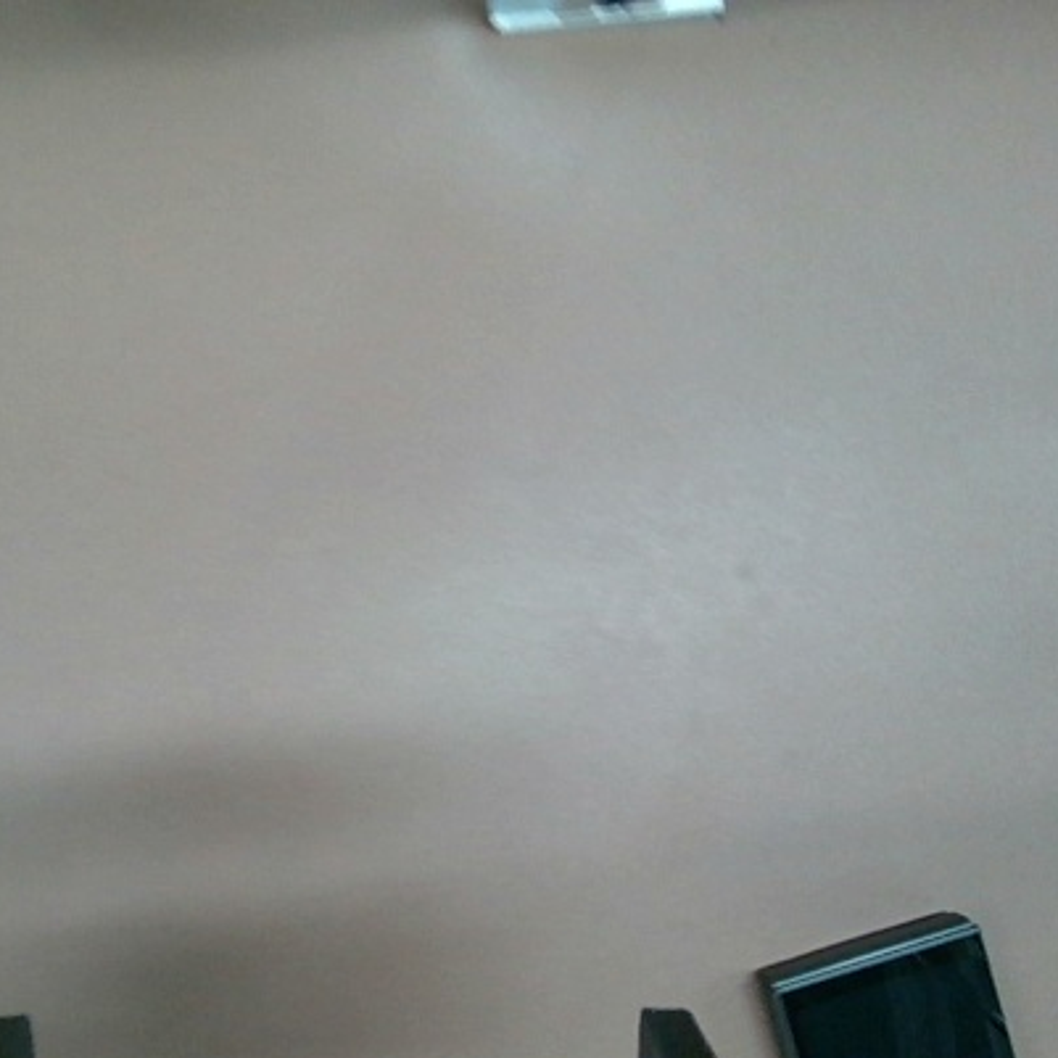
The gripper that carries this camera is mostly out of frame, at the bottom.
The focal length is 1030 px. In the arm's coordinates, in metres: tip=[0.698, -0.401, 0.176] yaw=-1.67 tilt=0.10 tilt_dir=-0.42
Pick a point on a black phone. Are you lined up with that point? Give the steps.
Black phone: pixel (887, 1017)
Spot straight below the gripper: (360, 836)
Error right in the picture ~ 0.175 m
Error up in the picture ~ -0.064 m
Picture right, in the arm's axes = (cos(yaw), sin(yaw)) = (cos(-1.67), sin(-1.67)) = (-0.099, -0.995)
Picture up, in the arm's axes = (-sin(yaw), cos(yaw)) = (0.995, -0.099)
Move = error right * picture right + error up * picture up = 0.175 * (-0.099, -0.995) + (-0.064) * (0.995, -0.099) = (-0.081, -0.168) m
Goal = tip + move = (0.698, -0.401) + (-0.081, -0.168) = (0.617, -0.569) m
Distance to move = sqrt((-0.081)**2 + (-0.168)**2) = 0.187 m
Lined up (within 0.02 m)? 0.187 >= 0.02, so no
